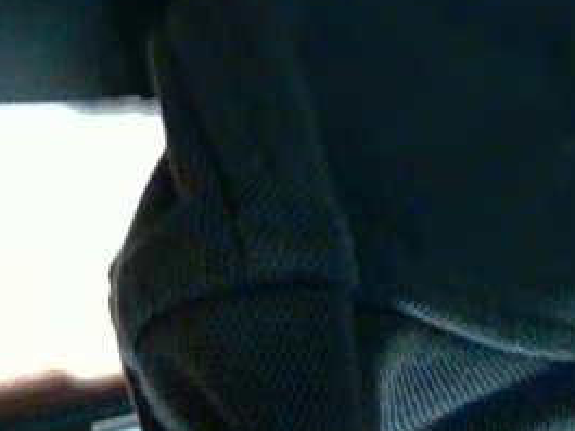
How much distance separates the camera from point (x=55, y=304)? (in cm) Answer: About 24.7 centimeters
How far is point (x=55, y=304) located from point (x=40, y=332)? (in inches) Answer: About 0.6 inches
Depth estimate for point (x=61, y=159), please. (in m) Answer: About 0.207 meters
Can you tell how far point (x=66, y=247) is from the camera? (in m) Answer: About 0.231 meters
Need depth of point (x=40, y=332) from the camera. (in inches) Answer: About 10.0 inches
